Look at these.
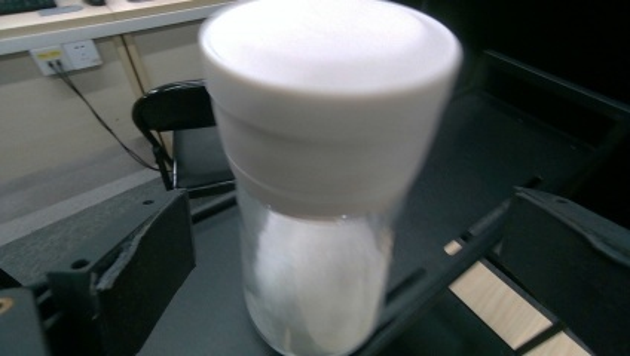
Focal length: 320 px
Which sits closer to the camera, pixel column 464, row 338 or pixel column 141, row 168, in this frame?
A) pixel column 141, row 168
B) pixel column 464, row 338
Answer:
B
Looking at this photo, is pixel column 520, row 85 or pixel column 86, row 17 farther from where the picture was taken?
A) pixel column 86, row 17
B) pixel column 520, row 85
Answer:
A
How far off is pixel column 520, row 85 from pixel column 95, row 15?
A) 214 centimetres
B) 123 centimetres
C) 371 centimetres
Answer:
B
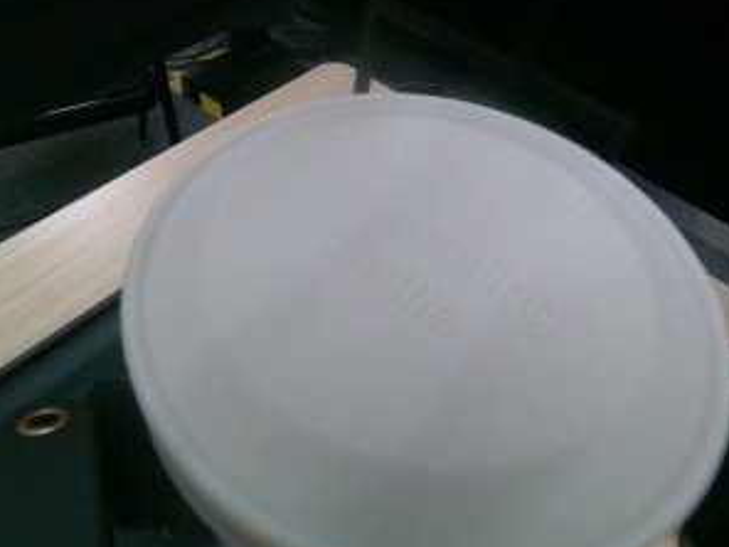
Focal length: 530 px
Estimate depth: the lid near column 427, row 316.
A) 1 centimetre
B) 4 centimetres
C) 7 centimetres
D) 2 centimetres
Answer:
C
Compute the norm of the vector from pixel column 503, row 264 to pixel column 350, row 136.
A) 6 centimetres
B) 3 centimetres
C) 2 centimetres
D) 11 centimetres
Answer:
B
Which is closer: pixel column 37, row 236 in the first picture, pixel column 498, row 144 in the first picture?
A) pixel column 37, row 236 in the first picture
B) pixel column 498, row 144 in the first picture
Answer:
B
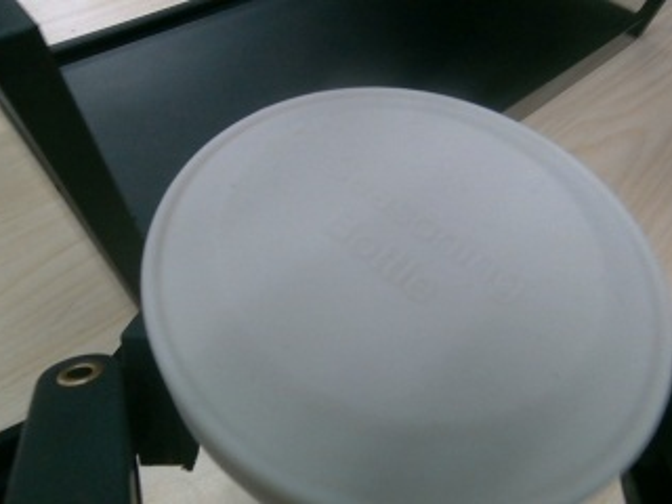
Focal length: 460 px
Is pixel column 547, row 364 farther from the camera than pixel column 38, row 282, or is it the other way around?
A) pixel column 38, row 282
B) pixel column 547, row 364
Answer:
A
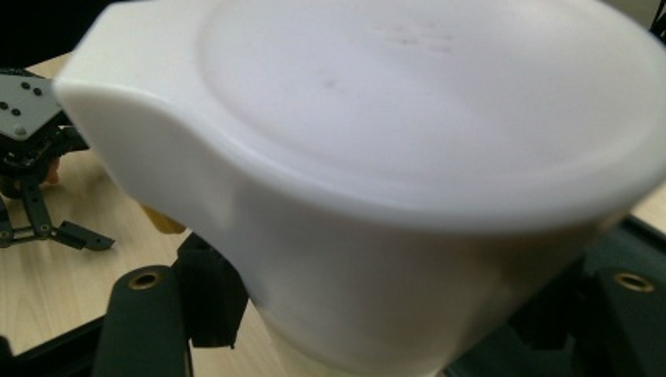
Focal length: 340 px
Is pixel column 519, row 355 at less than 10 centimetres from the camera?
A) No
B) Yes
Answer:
A
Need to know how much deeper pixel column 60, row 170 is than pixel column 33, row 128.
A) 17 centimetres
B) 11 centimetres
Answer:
B
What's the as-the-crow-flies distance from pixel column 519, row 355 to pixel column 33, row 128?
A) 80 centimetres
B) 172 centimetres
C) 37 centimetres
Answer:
C
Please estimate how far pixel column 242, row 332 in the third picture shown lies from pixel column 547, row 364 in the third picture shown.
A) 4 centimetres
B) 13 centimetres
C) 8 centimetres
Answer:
A
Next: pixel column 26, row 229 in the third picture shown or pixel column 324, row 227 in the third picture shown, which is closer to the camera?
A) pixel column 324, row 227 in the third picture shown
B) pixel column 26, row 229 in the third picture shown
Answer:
A
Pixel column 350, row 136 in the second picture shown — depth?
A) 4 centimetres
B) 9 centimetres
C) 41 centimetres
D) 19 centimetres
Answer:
B
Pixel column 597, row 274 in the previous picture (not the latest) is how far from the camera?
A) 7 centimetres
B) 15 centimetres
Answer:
A
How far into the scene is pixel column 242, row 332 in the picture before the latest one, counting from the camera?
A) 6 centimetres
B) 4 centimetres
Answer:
A
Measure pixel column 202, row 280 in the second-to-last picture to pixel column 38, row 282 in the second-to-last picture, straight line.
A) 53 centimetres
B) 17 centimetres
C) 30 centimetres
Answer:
B
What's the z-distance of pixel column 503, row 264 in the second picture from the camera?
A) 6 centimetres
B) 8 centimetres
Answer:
B
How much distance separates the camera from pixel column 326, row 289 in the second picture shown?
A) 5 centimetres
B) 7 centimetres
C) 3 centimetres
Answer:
B
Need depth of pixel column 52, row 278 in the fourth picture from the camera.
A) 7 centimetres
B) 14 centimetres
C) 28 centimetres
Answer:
C
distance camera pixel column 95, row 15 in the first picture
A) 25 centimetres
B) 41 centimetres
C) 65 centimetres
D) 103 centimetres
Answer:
D
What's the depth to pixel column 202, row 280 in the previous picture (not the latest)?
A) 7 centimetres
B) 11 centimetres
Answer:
A
